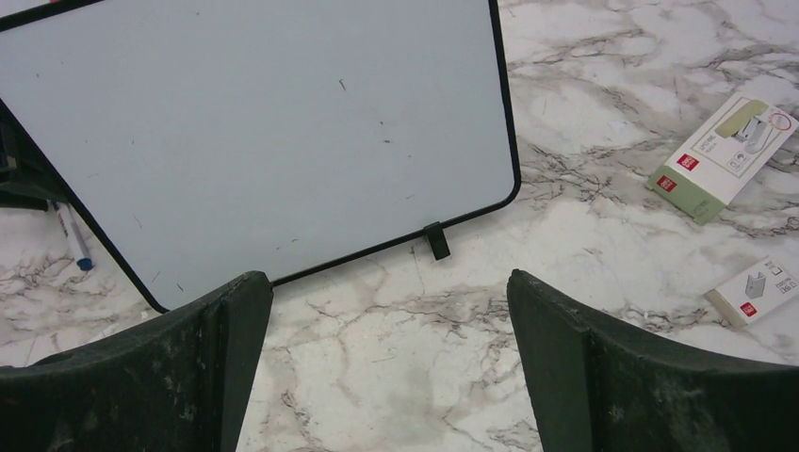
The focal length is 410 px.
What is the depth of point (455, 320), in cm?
31.8
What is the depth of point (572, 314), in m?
0.096
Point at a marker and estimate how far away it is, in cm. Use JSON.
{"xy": [71, 230], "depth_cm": 38.4}
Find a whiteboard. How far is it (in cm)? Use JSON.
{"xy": [262, 132], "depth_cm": 26.4}
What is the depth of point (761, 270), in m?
0.301
